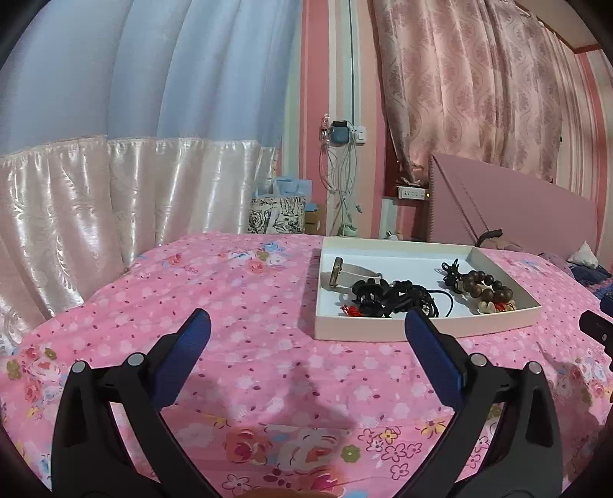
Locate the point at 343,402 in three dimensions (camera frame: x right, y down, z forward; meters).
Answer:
(0.030, 0.127, 0.159)

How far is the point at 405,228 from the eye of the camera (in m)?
1.187

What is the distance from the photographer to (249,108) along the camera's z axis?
23.32 inches

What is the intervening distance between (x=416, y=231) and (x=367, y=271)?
1011 millimetres

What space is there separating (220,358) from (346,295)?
185 millimetres

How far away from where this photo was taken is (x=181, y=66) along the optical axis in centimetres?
34.9

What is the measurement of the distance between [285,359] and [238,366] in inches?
1.76

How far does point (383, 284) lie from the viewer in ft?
0.912

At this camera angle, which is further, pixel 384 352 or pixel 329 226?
pixel 329 226

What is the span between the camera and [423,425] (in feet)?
0.412

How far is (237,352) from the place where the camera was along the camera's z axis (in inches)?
8.20

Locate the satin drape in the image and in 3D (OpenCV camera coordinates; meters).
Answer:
[115,199], at (-0.331, -0.078, 0.307)

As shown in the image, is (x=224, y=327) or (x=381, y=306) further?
(x=381, y=306)

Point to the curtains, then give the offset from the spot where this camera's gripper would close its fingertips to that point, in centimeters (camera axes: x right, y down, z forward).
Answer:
[460, 84], offset (81.0, -87.7, 70.2)

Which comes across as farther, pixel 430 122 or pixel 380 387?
pixel 430 122

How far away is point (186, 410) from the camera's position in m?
0.136

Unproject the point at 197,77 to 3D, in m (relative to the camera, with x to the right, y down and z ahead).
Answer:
(-0.246, -0.379, 0.394)

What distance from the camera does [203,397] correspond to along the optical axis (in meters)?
0.153

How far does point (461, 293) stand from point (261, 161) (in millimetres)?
1069
